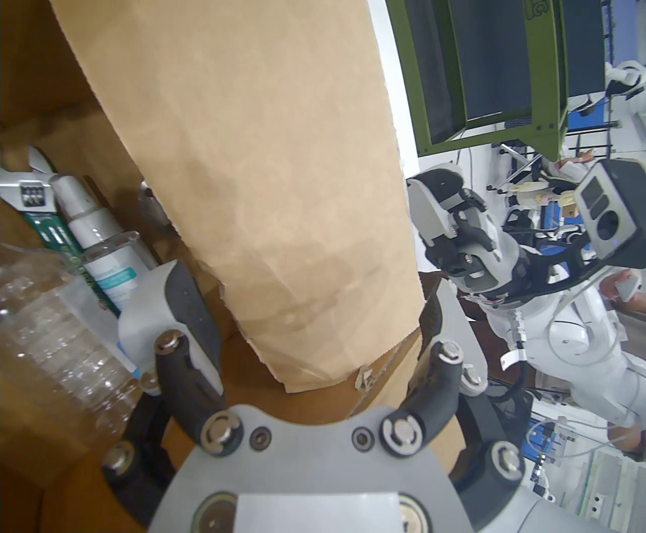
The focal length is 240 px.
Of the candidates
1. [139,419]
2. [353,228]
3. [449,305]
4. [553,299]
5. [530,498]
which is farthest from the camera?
[530,498]

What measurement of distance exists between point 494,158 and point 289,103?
10.803ft

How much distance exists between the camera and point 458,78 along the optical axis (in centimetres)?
85.2

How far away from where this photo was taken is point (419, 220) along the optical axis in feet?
0.60

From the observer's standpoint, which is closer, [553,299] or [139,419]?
[139,419]

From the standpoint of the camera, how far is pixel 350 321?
0.15 meters

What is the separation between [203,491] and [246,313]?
3.48 inches

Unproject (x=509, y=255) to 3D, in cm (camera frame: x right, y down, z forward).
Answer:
(16.2, -1.3, 19.2)

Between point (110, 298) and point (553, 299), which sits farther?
point (553, 299)

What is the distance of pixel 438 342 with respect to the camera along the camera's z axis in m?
0.08

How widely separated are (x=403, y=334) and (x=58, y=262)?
0.23 meters

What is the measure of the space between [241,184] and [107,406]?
0.20 m

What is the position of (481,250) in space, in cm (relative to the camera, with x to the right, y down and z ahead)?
(12.8, -1.5, 17.9)

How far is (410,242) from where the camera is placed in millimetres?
152

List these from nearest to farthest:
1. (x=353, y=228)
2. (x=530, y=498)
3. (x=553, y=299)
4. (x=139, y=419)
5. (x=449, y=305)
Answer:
(x=139, y=419) < (x=449, y=305) < (x=353, y=228) < (x=553, y=299) < (x=530, y=498)

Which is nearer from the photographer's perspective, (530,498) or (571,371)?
(571,371)

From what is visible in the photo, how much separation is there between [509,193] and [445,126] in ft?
8.25

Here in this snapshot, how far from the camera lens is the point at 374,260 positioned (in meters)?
0.15

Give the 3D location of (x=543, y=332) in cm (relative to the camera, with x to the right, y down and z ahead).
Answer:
(23.7, 6.4, 23.3)

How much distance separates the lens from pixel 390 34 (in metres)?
0.34

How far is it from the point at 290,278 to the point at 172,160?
0.08m

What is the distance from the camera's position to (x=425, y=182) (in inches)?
7.10

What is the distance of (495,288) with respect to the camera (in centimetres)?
20.9
